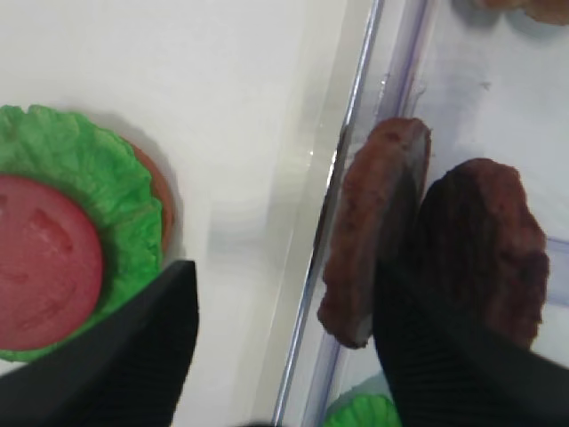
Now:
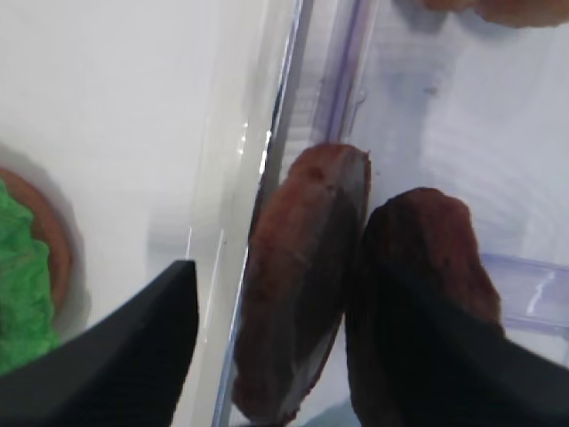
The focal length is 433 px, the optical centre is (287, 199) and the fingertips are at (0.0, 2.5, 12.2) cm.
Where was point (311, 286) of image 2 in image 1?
[387, 226]
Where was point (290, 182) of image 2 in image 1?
[371, 143]
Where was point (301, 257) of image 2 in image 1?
[384, 197]
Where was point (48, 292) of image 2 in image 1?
[159, 240]
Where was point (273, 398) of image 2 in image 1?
[355, 314]
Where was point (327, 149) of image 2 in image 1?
[399, 121]
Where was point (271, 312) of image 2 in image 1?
[358, 240]
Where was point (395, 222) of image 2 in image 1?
[453, 188]
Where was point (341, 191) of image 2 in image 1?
[411, 156]
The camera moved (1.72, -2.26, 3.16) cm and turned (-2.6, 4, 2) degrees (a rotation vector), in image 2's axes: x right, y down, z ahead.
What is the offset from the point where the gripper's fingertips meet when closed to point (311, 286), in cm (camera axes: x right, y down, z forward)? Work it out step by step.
Same point in image 1: (387, 226)
Lens distortion: small
With the camera's turn undone = (387, 226) rotated by (2.6, -4, -2) degrees = (356, 203)
Parallax in y = 203 - 286 = -83 px
Pixels from centre = 203 - 199 = 4 px
Depth = (focal length * move down - pixels from centre * move ahead) / parallax = (433 * (-2.26) - 4 * 3.16) / (-83) = (-978.58 - 12.64) / (-83) = -991.22 / (-83) = 11.9 cm
Right of the camera = (x - centre x) * depth / focal length = (311 - 287) * 11.9 / 433 = 0.7 cm
Down from the camera = (y - centre y) * depth / focal length = (286 - 199) * 11.9 / 433 = 2.4 cm
Offset = (right, down, depth) - fingertips = (0.7, 2.4, 11.9) - (0.0, 2.5, 12.2) = (0.7, -0.1, -0.3) cm
Between the fingers? yes
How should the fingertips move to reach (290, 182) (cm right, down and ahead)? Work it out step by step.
Same point in image 1: (371, 143)
Lens distortion: small
With the camera's turn undone = (371, 143) rotated by (2.6, -4, -2) degrees = (338, 121)
Parallax in y = 121 - 182 = -61 px
Pixels from centre = 121 - 199 = -78 px
Depth = (focal length * move down - pixels from centre * move ahead) / parallax = (433 * (-2.26) - (-78) * 3.16) / (-61) = (-978.58 - (-246.48)) / (-61) = -732.1 / (-61) = 12.0 cm
Right of the camera = (x - centre x) * depth / focal length = (290 - 287) * 12.0 / 433 = 0.1 cm
Down from the camera = (y - centre y) * depth / focal length = (182 - 199) * 12.0 / 433 = -0.5 cm
Offset = (right, down, depth) - fingertips = (0.1, -0.5, 12.0) - (0.0, 2.5, 12.2) = (0.1, -3.0, -0.2) cm
Between the fingers? no
